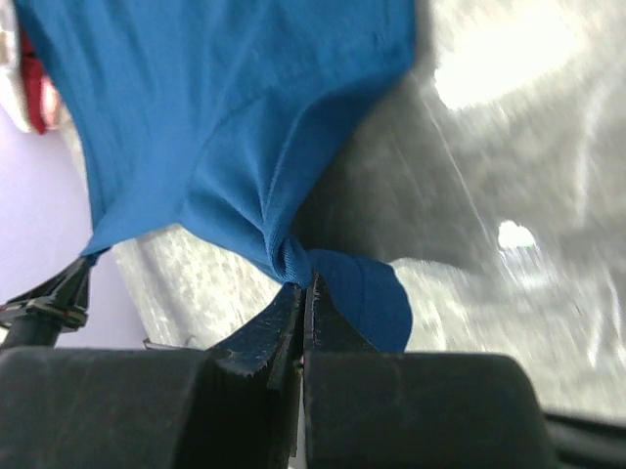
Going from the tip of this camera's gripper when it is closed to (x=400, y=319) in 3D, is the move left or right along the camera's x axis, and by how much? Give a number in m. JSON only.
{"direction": "right", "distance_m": 0.040}

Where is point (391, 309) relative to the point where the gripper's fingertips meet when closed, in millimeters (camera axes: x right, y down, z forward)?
(35, 14, 15)

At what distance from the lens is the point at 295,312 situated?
101mm

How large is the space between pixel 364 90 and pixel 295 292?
97 millimetres

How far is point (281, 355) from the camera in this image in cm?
7.3

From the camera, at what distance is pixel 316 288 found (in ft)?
0.401

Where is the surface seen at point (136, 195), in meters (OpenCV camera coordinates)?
(-0.204, -0.041, 0.424)

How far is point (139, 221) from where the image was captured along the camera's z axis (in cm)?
41.1

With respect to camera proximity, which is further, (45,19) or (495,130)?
(45,19)

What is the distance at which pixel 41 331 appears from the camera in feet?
1.628

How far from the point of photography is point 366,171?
195 mm

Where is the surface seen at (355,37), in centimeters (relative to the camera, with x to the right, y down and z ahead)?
(1.5, -8.6, 16.8)

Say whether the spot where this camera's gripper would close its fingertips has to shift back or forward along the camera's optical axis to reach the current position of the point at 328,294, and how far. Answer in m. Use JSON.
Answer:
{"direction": "back", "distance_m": 0.032}

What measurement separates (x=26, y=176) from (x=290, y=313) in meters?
0.888

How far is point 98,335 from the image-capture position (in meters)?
0.780

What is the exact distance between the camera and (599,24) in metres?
0.109

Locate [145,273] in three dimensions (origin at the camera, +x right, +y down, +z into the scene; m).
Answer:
(-0.291, 0.067, 0.636)

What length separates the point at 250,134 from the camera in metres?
0.206

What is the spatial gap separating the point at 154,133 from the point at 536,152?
34.0 cm

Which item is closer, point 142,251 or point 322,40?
point 322,40

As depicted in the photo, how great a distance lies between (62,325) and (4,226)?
1.164ft

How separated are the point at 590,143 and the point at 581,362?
8.4cm

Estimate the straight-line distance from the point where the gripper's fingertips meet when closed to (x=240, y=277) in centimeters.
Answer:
21.8

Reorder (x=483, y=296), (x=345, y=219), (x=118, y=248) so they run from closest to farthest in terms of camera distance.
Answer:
(x=483, y=296)
(x=345, y=219)
(x=118, y=248)

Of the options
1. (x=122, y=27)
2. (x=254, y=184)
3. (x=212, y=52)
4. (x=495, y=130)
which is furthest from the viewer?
(x=122, y=27)

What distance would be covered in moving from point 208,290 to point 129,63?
0.242 metres

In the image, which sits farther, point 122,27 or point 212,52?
point 122,27
